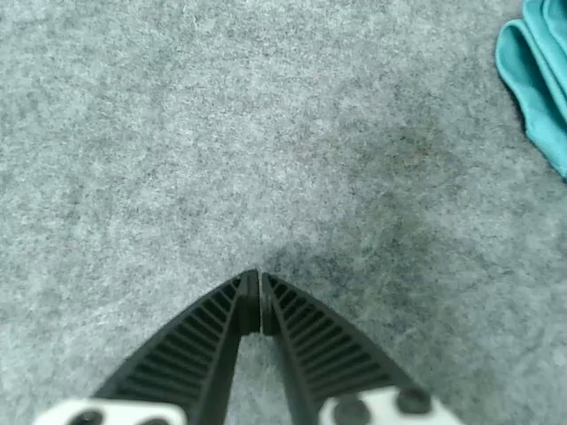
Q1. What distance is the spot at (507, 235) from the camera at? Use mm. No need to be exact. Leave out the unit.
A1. 172

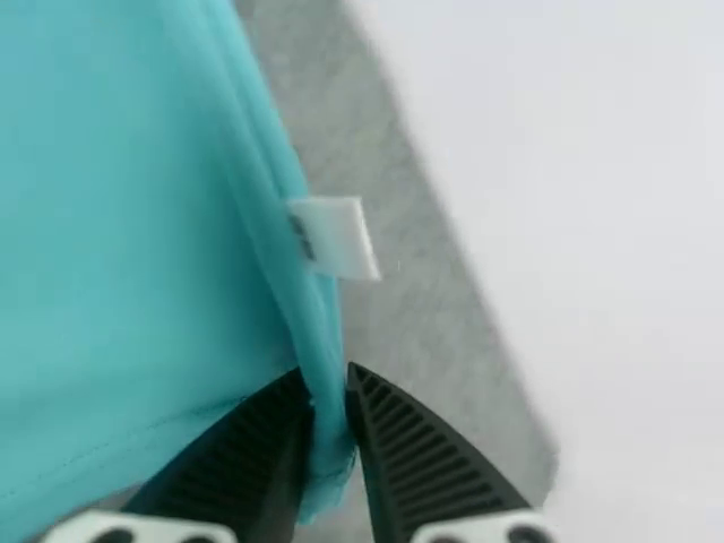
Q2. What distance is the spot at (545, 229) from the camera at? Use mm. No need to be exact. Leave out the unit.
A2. 331

